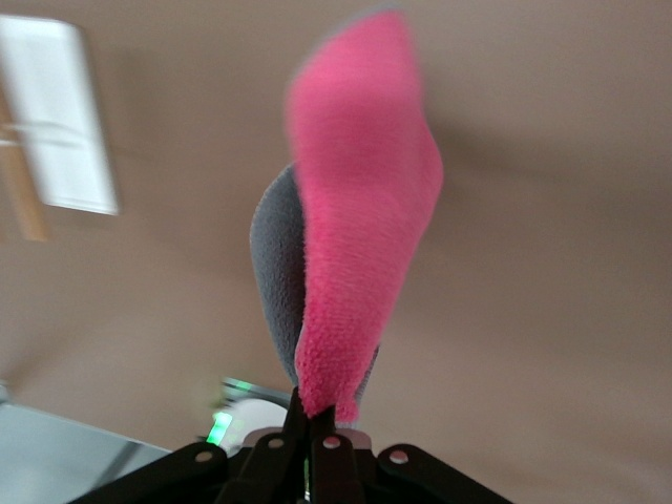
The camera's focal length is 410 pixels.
### Which of the two, the spot at [478, 400] or the cloth @ [356, 211], is further from the camera?
[A] the cloth @ [356, 211] [B] the spot at [478, 400]
[B] the spot at [478, 400]

### What's the distance between the spot at [612, 233] and the cloth @ [356, 211]?
[A] 40.1 centimetres [B] 58.4 centimetres
[A] 40.1 centimetres

### So how far is the spot at [456, 253] from the spot at [288, 133]?
[A] 35.3 centimetres [B] 17.3 centimetres [C] 24.7 centimetres
[C] 24.7 centimetres

### What distance is there between the spot at [522, 431] and the spot at [590, 152]?
[A] 151.6 centimetres [B] 41.7 centimetres [C] 64.2 centimetres [D] 98.6 centimetres
[B] 41.7 centimetres

### From where this photo was taken, how far away is the spot at [214, 208]?
[A] 54.5 centimetres [B] 25.1 centimetres
[A] 54.5 centimetres

### Nearer to camera: the spot at [522, 431], or the spot at [288, 133]?
[A] the spot at [288, 133] [B] the spot at [522, 431]
[A] the spot at [288, 133]

### Let me check the distance from the spot at [478, 400] to the spot at [214, 208].
[A] 94.9 centimetres [B] 192.9 centimetres [C] 46.7 centimetres
[C] 46.7 centimetres

### Range to the spot at [612, 233]?
[A] 44.5 centimetres [B] 31.2 centimetres [C] 63.6 centimetres [D] 90.7 centimetres
[A] 44.5 centimetres

